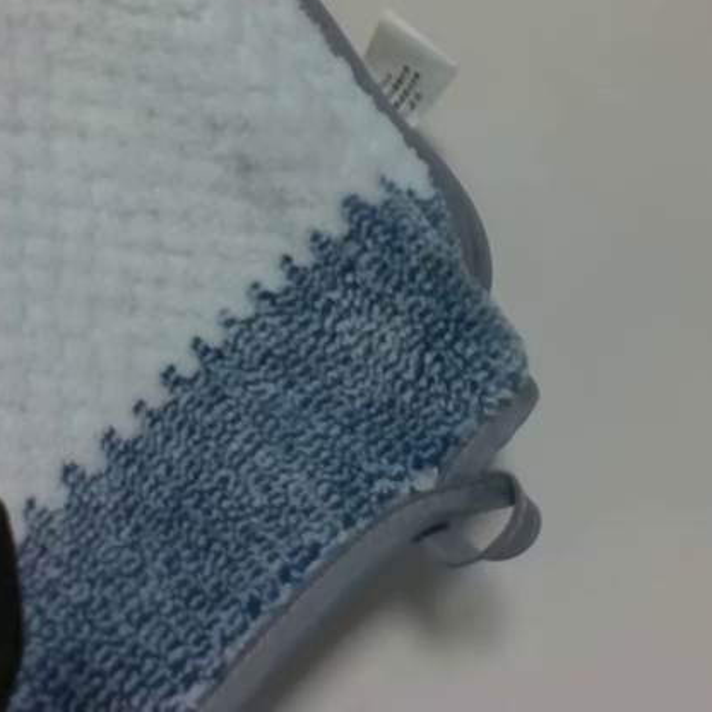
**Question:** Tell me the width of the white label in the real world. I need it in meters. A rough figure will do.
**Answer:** 0.02 meters.

